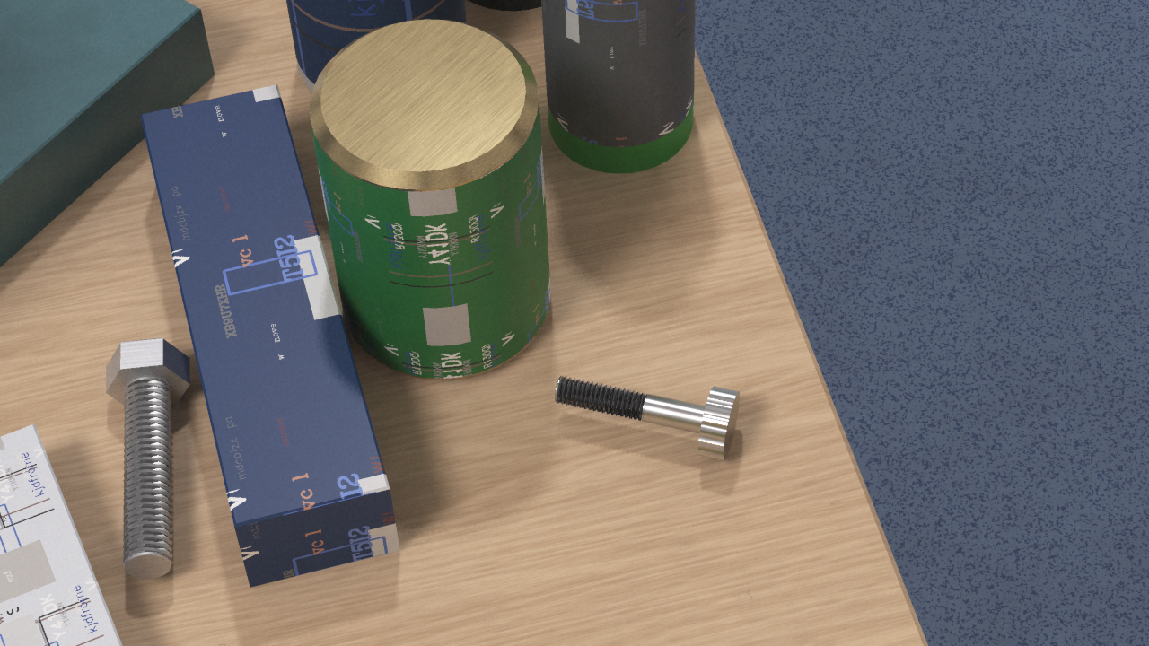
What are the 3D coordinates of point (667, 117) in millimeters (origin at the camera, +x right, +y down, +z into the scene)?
(34, -75, 895)

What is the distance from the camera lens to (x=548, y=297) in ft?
2.840

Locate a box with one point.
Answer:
(268, 338)

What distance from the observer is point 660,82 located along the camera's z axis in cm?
87.8

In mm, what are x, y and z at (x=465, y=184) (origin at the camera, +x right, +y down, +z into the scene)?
(-34, -44, 773)

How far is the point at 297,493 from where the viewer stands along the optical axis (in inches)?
30.89

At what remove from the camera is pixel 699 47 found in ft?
6.541

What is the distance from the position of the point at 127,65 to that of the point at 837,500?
1.001 feet

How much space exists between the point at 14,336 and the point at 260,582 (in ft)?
0.466

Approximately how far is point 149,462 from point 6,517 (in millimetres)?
50

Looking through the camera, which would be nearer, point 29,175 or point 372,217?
point 372,217

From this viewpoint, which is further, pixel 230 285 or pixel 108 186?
pixel 108 186

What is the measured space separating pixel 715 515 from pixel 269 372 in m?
0.155

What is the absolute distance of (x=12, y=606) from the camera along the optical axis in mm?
777

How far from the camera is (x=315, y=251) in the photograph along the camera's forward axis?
844 mm

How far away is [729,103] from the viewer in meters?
1.956

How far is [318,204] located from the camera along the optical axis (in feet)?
2.977
